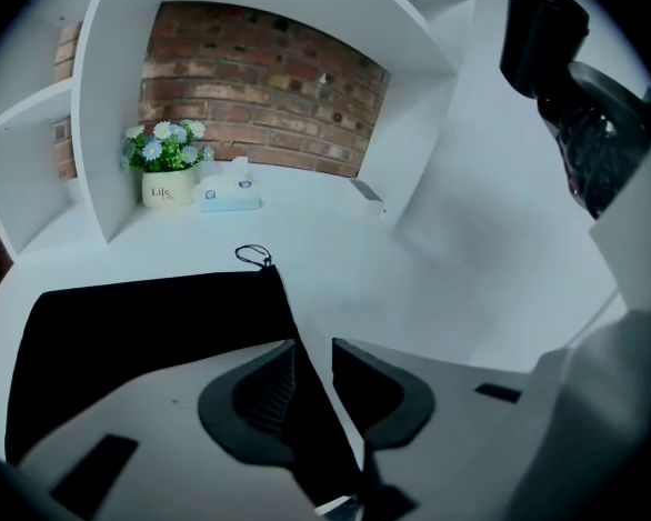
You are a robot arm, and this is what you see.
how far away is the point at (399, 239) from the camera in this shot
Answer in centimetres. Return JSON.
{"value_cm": 47.6}
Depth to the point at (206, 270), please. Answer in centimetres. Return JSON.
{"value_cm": 19.2}
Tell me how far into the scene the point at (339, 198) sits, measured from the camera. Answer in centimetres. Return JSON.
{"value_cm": 58.1}
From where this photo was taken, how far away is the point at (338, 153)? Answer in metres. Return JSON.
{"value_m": 0.581}
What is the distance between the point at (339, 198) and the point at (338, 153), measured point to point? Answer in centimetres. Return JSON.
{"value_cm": 18.6}
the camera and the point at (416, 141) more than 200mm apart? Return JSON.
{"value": true}
